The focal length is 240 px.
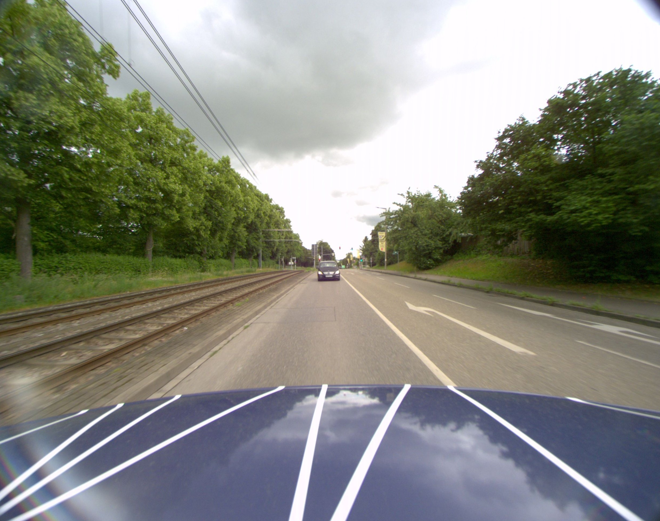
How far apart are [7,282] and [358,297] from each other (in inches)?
583

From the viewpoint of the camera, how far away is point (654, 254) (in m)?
9.09

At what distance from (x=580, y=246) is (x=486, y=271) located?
810cm

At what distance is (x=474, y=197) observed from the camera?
12.1 m

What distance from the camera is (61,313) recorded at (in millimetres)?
7811

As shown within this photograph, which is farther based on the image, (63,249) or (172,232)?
(172,232)

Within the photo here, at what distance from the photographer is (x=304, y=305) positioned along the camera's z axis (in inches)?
364

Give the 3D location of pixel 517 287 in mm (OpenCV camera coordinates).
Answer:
(9886, 1419, 13131)

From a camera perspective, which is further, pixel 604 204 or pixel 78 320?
pixel 604 204

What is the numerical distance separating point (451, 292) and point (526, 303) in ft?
10.8

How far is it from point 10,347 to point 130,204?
12611 mm

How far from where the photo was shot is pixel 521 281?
13961 mm

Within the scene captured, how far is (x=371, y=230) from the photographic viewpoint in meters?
70.7

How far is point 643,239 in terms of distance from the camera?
851 centimetres

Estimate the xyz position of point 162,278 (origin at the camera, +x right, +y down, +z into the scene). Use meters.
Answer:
(-12.75, 1.34, 18.36)

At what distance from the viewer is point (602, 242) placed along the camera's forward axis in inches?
343

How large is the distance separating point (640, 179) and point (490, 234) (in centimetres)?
458

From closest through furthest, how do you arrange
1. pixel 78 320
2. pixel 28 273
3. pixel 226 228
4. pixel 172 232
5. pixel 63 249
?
1. pixel 78 320
2. pixel 28 273
3. pixel 63 249
4. pixel 172 232
5. pixel 226 228

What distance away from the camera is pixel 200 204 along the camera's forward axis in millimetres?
22933

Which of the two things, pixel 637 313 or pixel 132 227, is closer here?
pixel 637 313

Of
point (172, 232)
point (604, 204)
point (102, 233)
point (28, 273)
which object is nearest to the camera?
point (604, 204)

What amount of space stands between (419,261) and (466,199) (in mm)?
15661

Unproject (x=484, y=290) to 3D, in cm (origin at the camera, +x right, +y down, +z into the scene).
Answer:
(756, 145, 1213)
